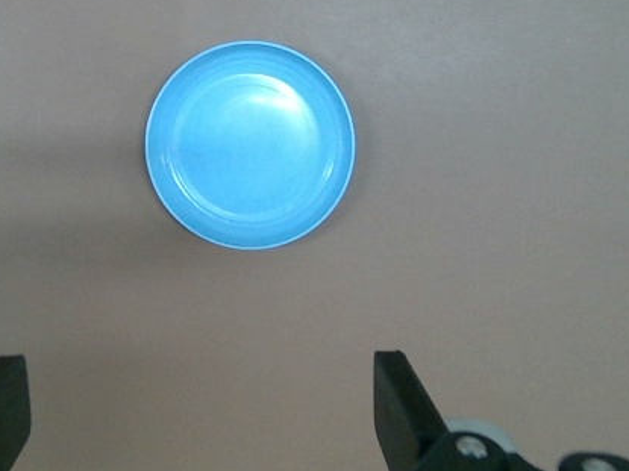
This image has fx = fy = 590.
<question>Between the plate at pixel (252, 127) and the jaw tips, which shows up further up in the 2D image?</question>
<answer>the plate at pixel (252, 127)</answer>
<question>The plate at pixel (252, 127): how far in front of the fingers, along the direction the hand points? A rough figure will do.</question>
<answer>0.40 m</answer>
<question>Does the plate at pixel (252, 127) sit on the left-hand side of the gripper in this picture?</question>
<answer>no</answer>
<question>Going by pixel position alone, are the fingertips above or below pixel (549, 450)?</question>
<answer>above</answer>
